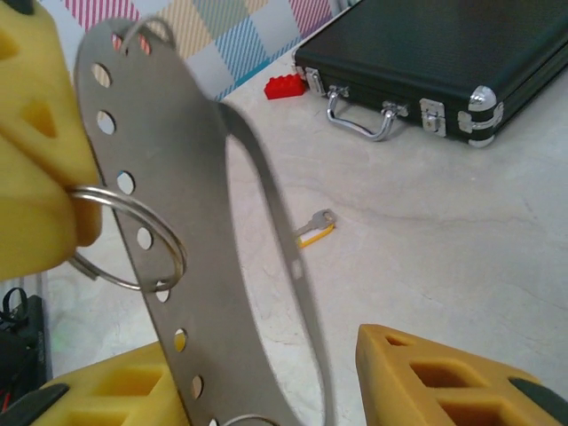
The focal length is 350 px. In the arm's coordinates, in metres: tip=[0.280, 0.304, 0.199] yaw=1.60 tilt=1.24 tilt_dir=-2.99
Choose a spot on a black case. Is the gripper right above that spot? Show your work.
Black case: pixel (464, 62)
Where the gripper would land: (285, 345)
Error right in the image ≈ 0.148 m
Error up in the image ≈ 0.296 m
Image right, in the arm's axes = (cos(yaw), sin(yaw)) = (cos(1.60), sin(1.60)) = (-0.029, 1.000)
Image up, in the arm's axes = (-sin(yaw), cos(yaw)) = (-1.000, -0.029)
Move = error right × image right + error up × image up = 0.148 × (-0.029, 1.000) + 0.296 × (-1.000, -0.029) = (-0.300, 0.139) m
New position = tip + move = (0.280, 0.304) + (-0.300, 0.139) = (-0.020, 0.443) m
Length of the move = √((-0.300)² + 0.139²) = 0.331 m
Lined up (within 0.02 m)? 0.331 ≥ 0.02, so no
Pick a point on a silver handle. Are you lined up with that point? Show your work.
Silver handle: pixel (393, 110)
Where the gripper would land: (285, 345)
Error right in the image ≈ 0.078 m
Error up in the image ≈ 0.311 m
Image right, in the arm's axes = (cos(yaw), sin(yaw)) = (cos(1.60), sin(1.60)) = (-0.029, 1.000)
Image up, in the arm's axes = (-sin(yaw), cos(yaw)) = (-1.000, -0.029)
Move = error right × image right + error up × image up = 0.078 × (-0.029, 1.000) + 0.311 × (-1.000, -0.029) = (-0.313, 0.069) m
New position = tip + move = (0.280, 0.304) + (-0.313, 0.069) = (-0.033, 0.373) m
Length of the move = √((-0.313)² + 0.069²) = 0.321 m
Lined up (within 0.02 m)? 0.321 ≥ 0.02, so no
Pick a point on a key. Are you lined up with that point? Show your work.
Key: pixel (322, 219)
Where the gripper would land: (285, 345)
Error right in the image ≈ -0.023 m, after correcting for the viewing angle (in raw pixels, the point is right of the landing spot)
Error up in the image ≈ 0.208 m
Image right, in the arm's axes = (cos(yaw), sin(yaw)) = (cos(1.60), sin(1.60)) = (-0.029, 1.000)
Image up, in the arm's axes = (-sin(yaw), cos(yaw)) = (-1.000, -0.029)
Move = error right × image right + error up × image up = -0.023 × (-0.029, 1.000) + 0.208 × (-1.000, -0.029) = (-0.207, -0.029) m
New position = tip + move = (0.280, 0.304) + (-0.207, -0.029) = (0.073, 0.275) m
Length of the move = √((-0.207)² + (-0.029)²) = 0.209 m
Lined up (within 0.02 m)? 0.209 ≥ 0.02, so no
